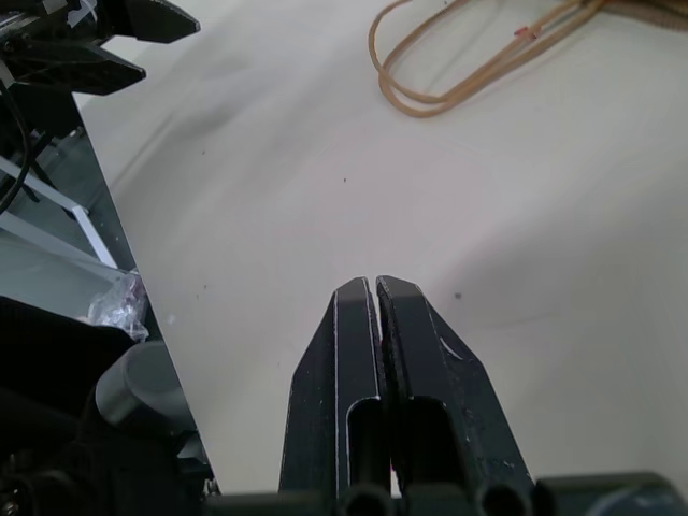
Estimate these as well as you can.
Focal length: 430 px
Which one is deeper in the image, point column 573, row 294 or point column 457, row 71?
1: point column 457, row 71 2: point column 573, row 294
1
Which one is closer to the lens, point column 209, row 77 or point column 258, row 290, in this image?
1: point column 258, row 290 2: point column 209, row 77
1
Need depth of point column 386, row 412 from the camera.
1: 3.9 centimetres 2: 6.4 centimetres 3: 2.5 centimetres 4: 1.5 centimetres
2
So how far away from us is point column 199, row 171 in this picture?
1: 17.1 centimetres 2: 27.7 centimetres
2
